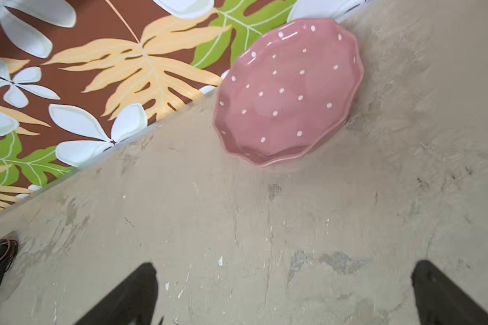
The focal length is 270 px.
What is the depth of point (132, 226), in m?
0.364
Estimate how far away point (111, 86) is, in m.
0.426
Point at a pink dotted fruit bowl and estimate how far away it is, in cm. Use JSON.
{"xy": [287, 90], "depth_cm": 34.6}
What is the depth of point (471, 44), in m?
0.264
